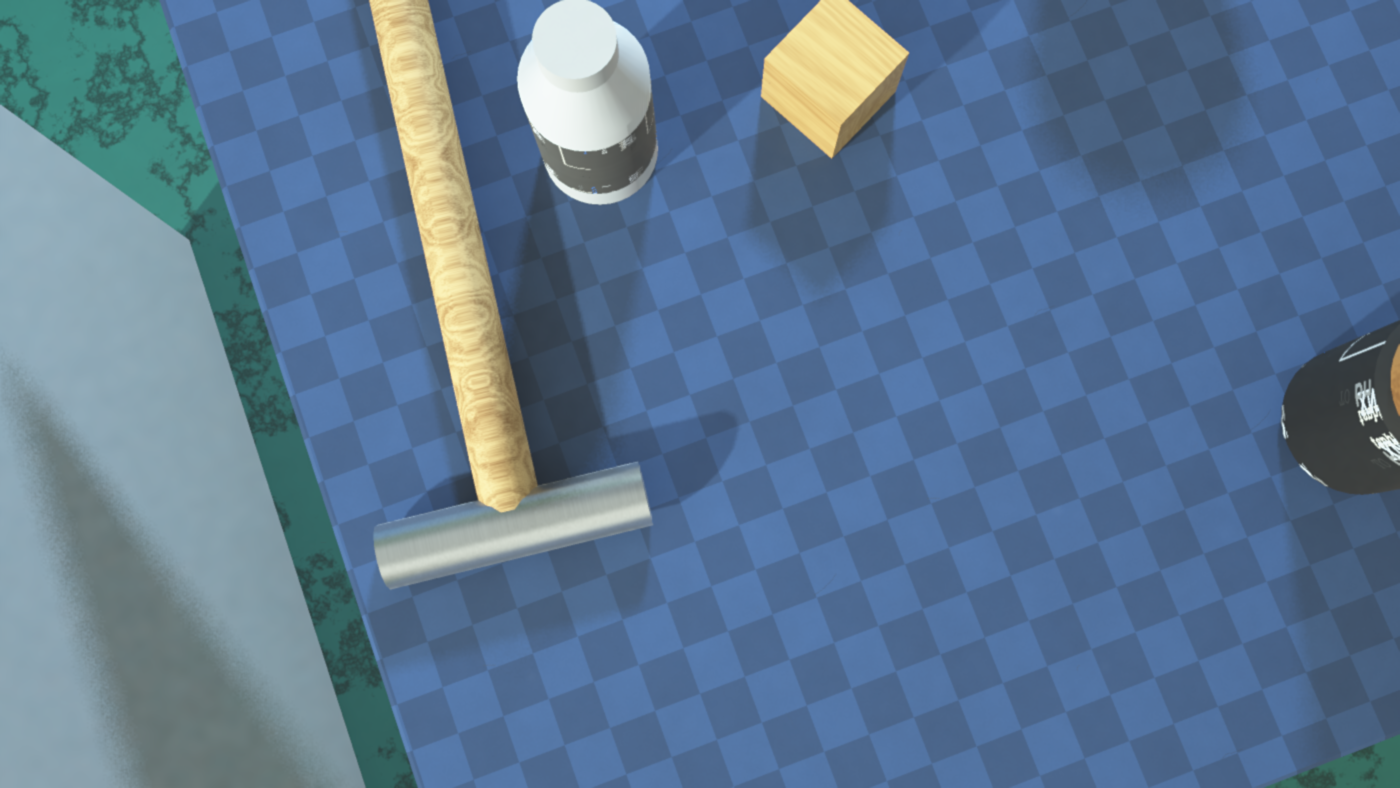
Depth estimate for the block @ (832,73), please. Report lengths in mm. It's about 562 mm away.
Give me the range from the camera to the hammer @ (475,353). Report lengths in mm. It's about 562 mm away.
If I'm looking through this camera, how far away is the bottle @ (589,102)? Report lengths in mm. The depth is 503 mm.
